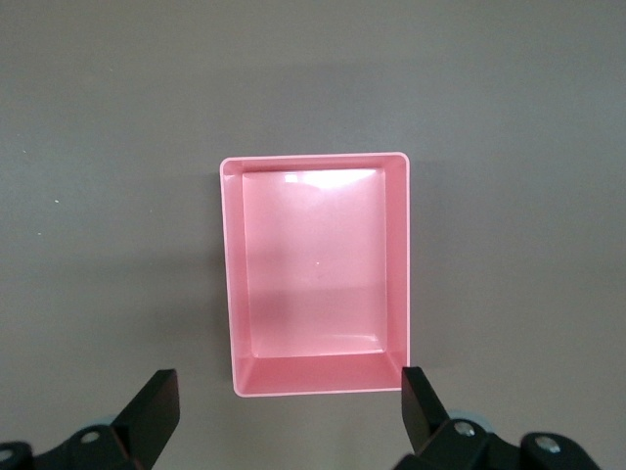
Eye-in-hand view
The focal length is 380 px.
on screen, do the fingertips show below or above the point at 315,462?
In the photo, the fingertips are above the point at 315,462.
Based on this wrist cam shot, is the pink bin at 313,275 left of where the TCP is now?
no
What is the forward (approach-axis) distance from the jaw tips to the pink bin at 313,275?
The pink bin at 313,275: 43 centimetres.
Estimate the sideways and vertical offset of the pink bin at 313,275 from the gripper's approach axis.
The gripper should go 1 centimetre to the right and 5 centimetres down.
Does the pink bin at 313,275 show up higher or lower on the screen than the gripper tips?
The pink bin at 313,275 is higher in the photo.
